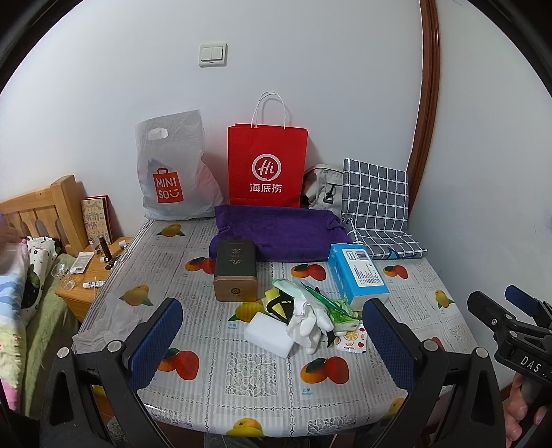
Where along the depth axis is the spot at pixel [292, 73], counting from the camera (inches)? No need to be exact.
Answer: 23
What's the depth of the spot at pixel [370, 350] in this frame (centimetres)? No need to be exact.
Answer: 32
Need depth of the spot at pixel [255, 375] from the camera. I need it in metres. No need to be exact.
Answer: 0.27
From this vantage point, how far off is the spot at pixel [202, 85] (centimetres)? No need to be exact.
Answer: 57
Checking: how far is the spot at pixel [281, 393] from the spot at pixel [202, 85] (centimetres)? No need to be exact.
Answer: 82
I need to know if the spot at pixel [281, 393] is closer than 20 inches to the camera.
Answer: Yep.
